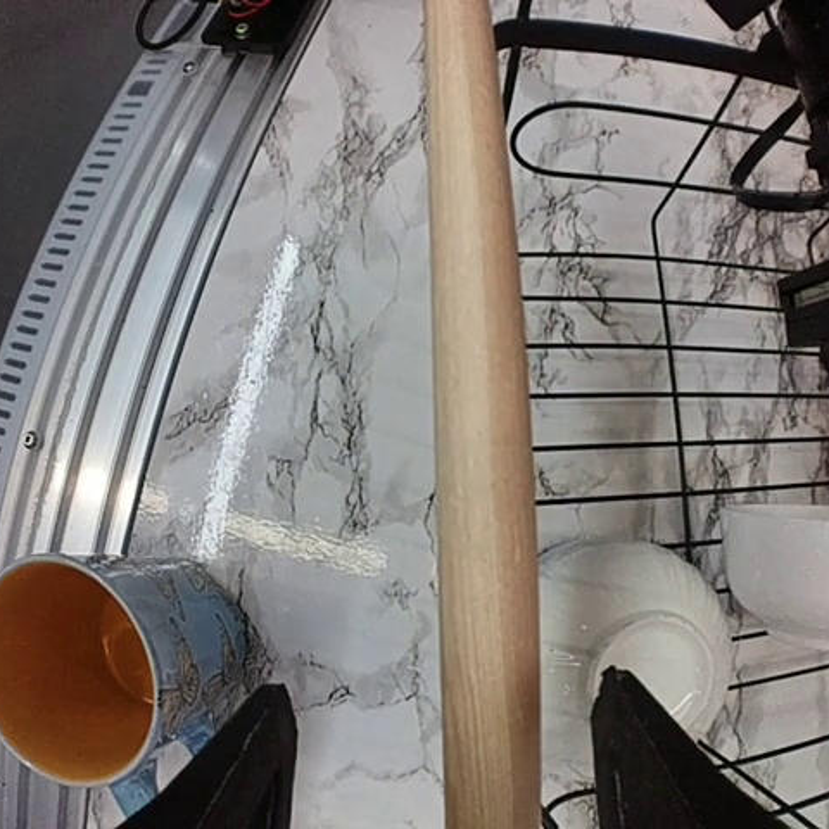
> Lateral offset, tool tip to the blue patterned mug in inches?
left: 6.7
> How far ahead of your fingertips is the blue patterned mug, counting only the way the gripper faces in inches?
4.4
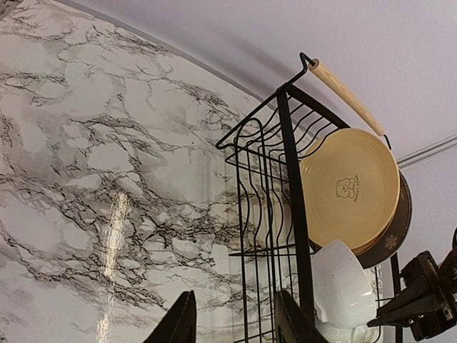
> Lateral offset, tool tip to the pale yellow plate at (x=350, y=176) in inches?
right: 7.4
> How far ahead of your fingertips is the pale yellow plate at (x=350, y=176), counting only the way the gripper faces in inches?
10.5
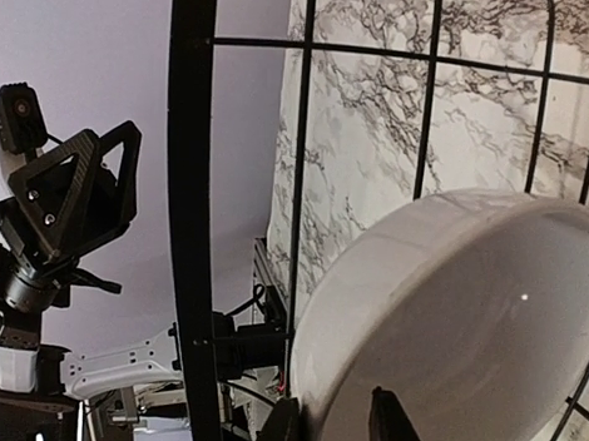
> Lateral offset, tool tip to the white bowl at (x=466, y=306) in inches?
right: 1.8
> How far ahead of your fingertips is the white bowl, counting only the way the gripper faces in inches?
1.7
